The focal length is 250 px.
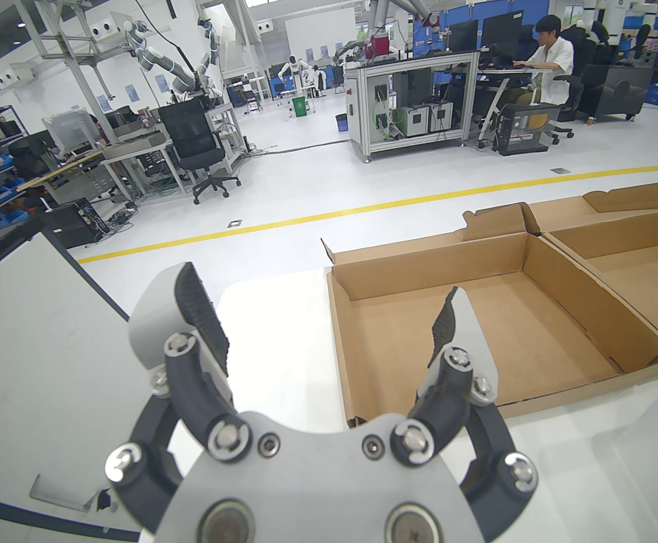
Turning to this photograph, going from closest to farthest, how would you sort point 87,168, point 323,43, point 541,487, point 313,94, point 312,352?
point 541,487
point 312,352
point 87,168
point 323,43
point 313,94

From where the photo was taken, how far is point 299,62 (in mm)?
5437

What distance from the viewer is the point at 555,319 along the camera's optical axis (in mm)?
311

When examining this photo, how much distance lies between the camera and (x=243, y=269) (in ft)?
5.799

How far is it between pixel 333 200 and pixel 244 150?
2497 mm

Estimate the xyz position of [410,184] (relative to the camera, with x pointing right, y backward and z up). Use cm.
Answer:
(86.3, -231.6, 86.3)

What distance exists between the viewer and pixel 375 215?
1.993 metres

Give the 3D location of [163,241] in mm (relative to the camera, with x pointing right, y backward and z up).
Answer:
(-1509, -2319, 318)

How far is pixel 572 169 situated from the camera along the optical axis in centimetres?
208.2

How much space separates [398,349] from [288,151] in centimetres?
406.1

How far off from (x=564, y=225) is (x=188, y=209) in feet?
10.516

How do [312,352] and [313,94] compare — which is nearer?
[312,352]

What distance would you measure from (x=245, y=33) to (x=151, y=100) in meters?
3.135

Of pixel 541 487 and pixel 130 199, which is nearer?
pixel 541 487

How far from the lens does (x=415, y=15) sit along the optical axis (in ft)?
8.093

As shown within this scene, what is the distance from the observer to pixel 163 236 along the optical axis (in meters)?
2.401

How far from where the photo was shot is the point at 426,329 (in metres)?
0.340

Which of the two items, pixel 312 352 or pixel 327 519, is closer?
pixel 327 519

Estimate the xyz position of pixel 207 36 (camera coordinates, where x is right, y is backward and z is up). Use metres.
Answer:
(-1.705, -3.438, 3.596)

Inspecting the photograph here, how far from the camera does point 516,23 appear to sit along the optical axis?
76.78 inches

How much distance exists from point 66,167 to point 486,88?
4773mm

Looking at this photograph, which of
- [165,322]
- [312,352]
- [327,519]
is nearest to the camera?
[327,519]

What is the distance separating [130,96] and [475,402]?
538.7 cm
